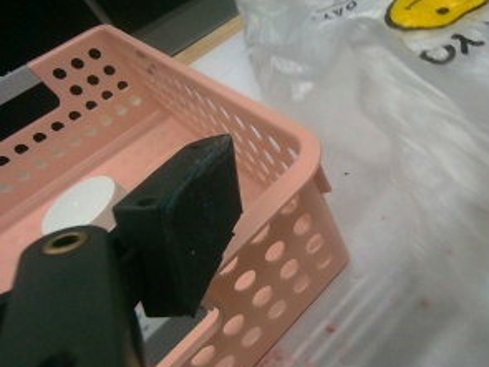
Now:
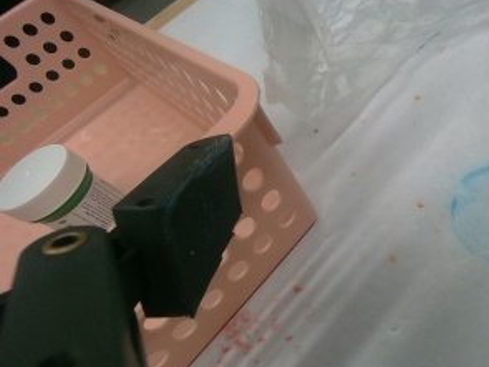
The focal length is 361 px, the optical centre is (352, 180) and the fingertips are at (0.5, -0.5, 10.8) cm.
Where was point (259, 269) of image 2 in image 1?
[295, 309]
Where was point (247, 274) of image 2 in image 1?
[284, 313]
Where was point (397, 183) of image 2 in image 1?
[427, 228]
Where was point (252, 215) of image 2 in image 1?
[297, 256]
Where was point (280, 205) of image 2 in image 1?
[321, 247]
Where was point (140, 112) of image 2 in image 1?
[170, 141]
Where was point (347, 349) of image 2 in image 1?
out of view
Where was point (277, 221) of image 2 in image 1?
[316, 262]
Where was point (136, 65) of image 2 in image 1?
[169, 97]
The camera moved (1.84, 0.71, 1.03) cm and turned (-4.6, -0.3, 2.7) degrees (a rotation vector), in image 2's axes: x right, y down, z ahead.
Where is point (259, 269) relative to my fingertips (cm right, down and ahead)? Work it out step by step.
In image 1: (295, 309)
Lens distortion: small
With the camera's turn undone = (295, 309) rotated by (4.6, 0.3, -2.7) degrees = (304, 279)
Shift in x = 304 - 259 = 45 px
Pixels from centre = 304 - 352 = -48 px
Depth = (focal length * move right - pixels from centre * move ahead) / shift = (361 * 1.84 - (-48) * 1.03) / 45 = (664.24 - (-49.44)) / 45 = 713.68 / 45 = 15.9 cm
Right of the camera = (x - centre x) * depth / focal length = (259 - 352) * 15.9 / 361 = -4.1 cm
Down from the camera = (y - centre y) * depth / focal length = (269 - 180) * 15.9 / 361 = 3.9 cm
From the fingertips = (right, down, depth) - fingertips = (-4.1, 3.9, 15.9) - (0.5, -0.5, 10.8) = (-4.6, 4.4, 5.1) cm
Would closing now pinch that exact spot? no
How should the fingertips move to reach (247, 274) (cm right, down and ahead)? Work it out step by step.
In image 1: (284, 313)
Lens distortion: small
With the camera's turn undone = (284, 313) rotated by (4.6, 0.3, -2.7) degrees = (293, 284)
Shift in x = 293 - 247 = 46 px
Pixels from centre = 293 - 352 = -59 px
Depth = (focal length * move right - pixels from centre * move ahead) / shift = (361 * 1.84 - (-59) * 1.03) / 46 = (664.24 - (-60.77)) / 46 = 725.01 / 46 = 15.8 cm
Right of the camera = (x - centre x) * depth / focal length = (247 - 352) * 15.8 / 361 = -4.6 cm
Down from the camera = (y - centre y) * depth / focal length = (274 - 180) * 15.8 / 361 = 4.1 cm
From the fingertips = (right, down, depth) - fingertips = (-4.6, 4.1, 15.8) - (0.5, -0.5, 10.8) = (-5.1, 4.6, 5.0) cm
Would closing now pinch that exact spot? no
